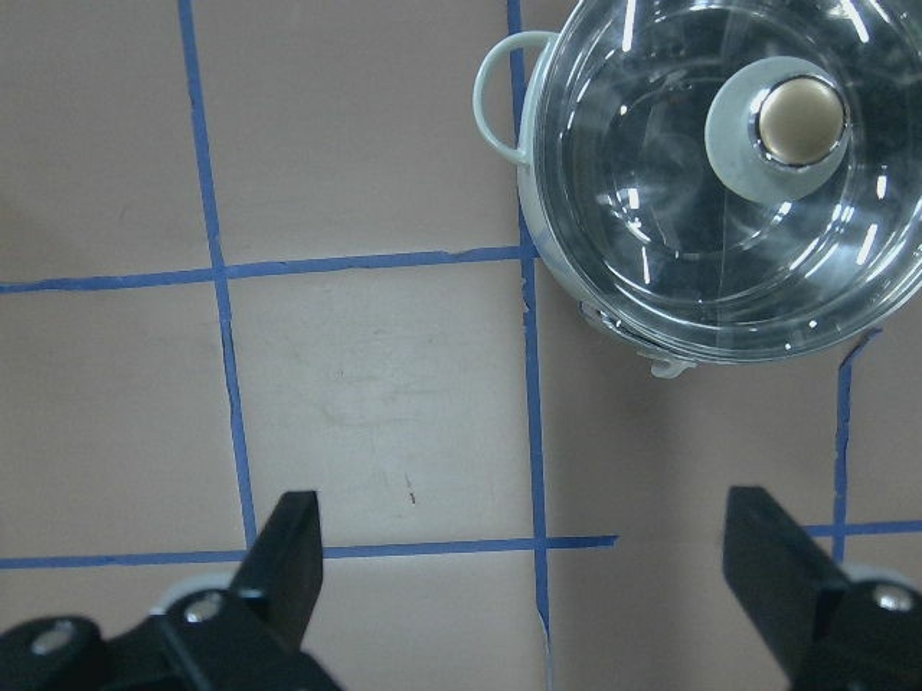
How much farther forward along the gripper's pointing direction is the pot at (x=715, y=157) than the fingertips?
0.201 m
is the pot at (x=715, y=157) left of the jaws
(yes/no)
no
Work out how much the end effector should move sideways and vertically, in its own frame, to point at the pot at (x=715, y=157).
right by 0.104 m, then up by 0.092 m
